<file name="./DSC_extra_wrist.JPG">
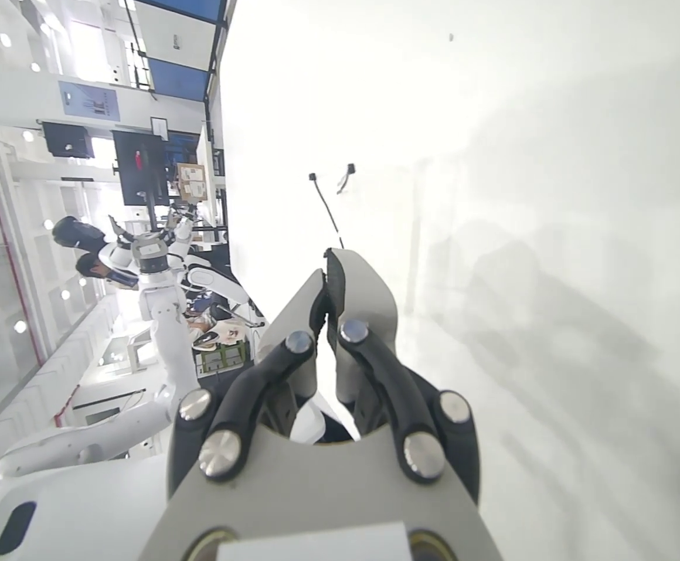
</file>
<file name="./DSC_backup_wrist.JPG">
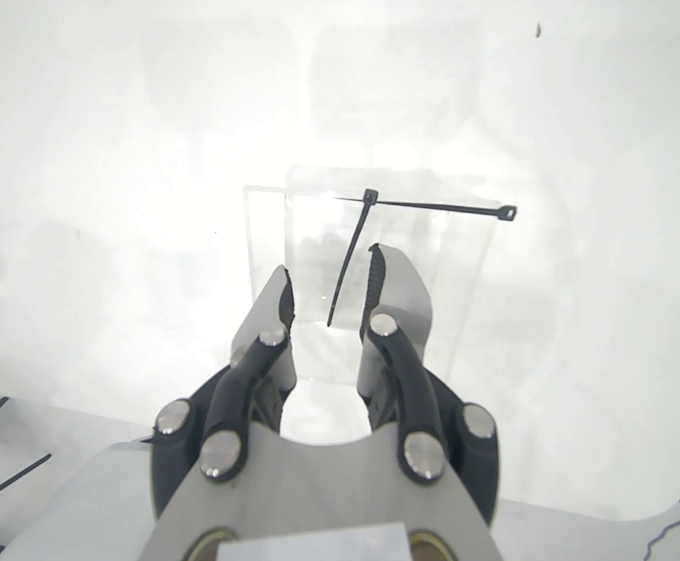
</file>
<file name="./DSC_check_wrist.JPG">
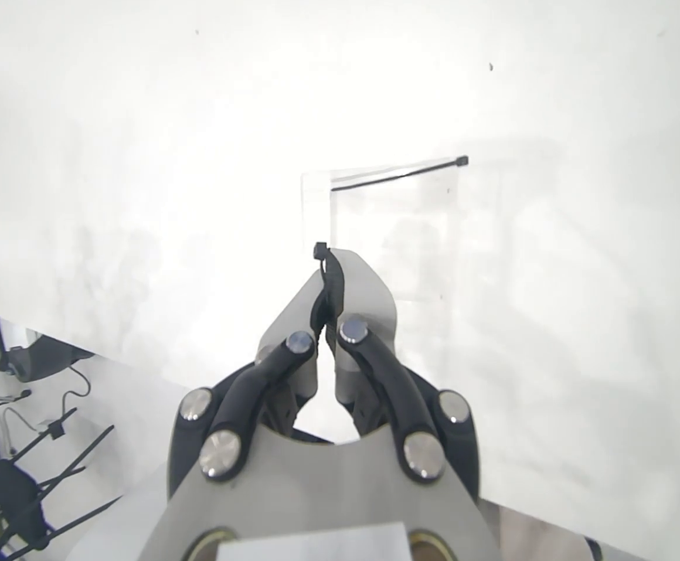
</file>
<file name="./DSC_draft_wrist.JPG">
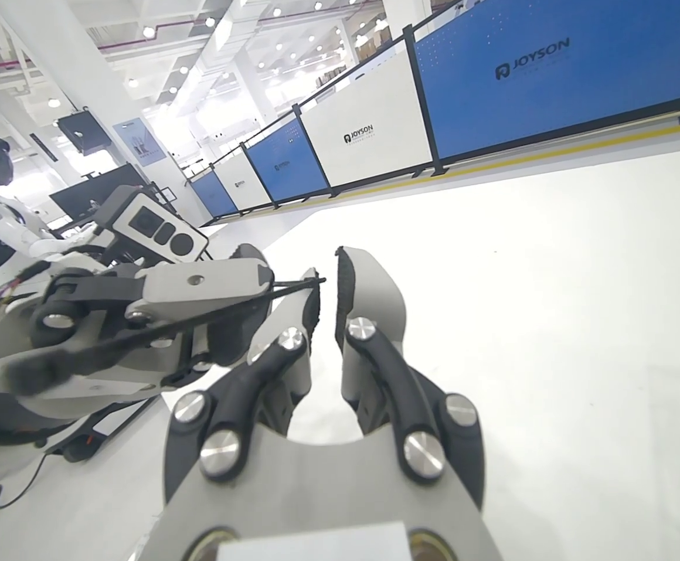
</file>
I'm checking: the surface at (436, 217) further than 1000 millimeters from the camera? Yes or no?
No.
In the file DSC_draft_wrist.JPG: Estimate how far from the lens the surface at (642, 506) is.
131 millimeters.
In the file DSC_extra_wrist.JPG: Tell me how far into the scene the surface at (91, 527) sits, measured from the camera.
342 millimeters.
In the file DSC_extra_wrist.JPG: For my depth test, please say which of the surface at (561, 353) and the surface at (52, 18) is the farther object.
The surface at (52, 18).
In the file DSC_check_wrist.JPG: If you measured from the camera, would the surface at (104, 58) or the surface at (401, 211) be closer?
The surface at (401, 211).
